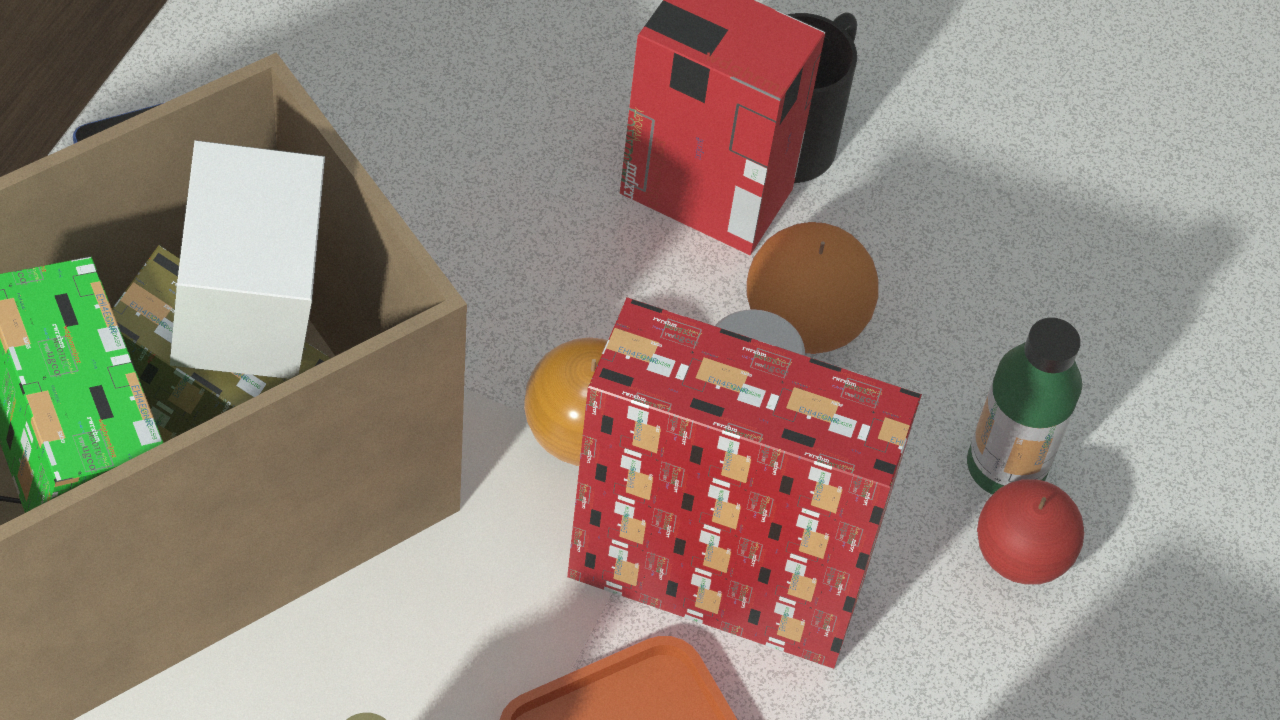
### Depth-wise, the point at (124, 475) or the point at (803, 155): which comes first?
point at (124, 475)

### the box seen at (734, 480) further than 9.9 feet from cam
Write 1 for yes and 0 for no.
0

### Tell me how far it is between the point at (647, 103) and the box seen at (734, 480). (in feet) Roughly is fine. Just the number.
1

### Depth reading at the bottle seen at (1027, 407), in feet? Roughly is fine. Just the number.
5

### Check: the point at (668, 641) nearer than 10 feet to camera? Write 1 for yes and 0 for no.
1

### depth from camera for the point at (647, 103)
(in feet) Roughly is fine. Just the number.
5

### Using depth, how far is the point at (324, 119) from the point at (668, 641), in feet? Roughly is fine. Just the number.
1

